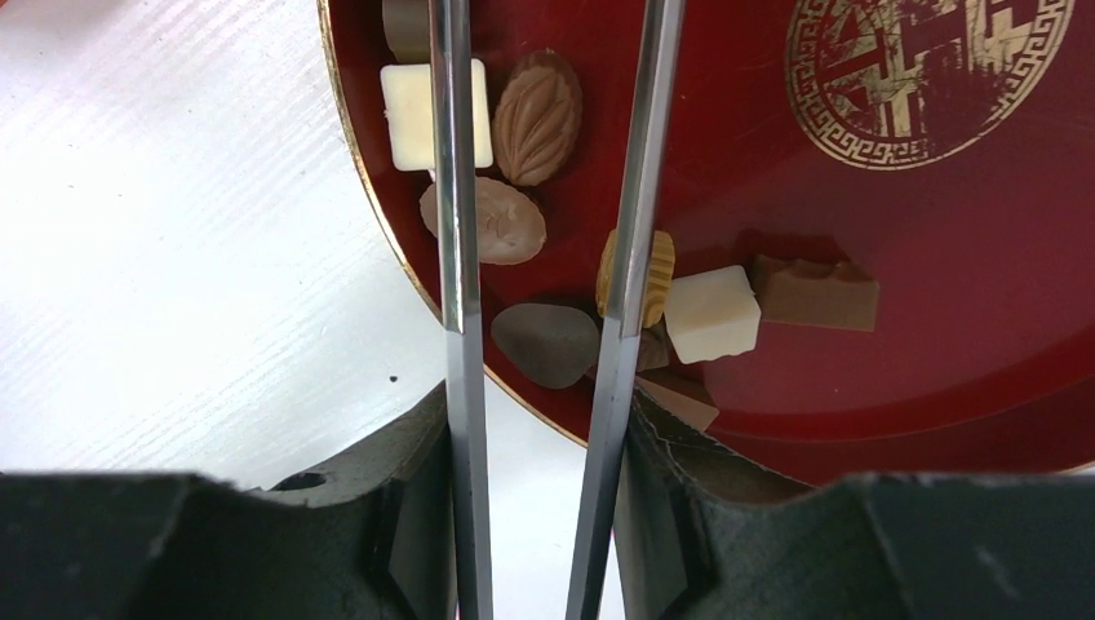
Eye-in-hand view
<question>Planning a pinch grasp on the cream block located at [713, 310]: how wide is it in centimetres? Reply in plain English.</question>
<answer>My estimate is 2.7 cm.</answer>
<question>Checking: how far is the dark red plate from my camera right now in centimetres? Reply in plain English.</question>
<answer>That's 15.7 cm.</answer>
